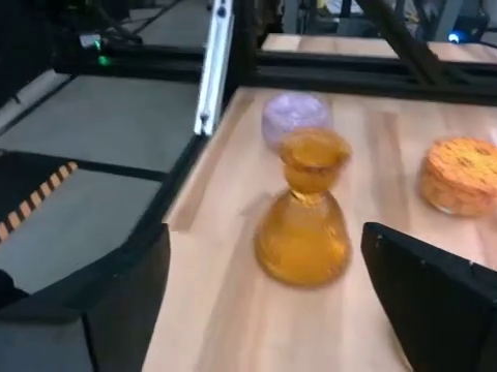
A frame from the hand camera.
- Tapping the lilac glittery jar candle at pixel 296,110 on its left side as the camera sees it: will that move the lilac glittery jar candle at pixel 296,110 away from the orange patterned round candle at pixel 468,179?
- No
- If the gripper were directly over the lilac glittery jar candle at pixel 296,110 but should be over the orange patterned round candle at pixel 468,179, which way should it shift to correct the error, left or right?
- Right
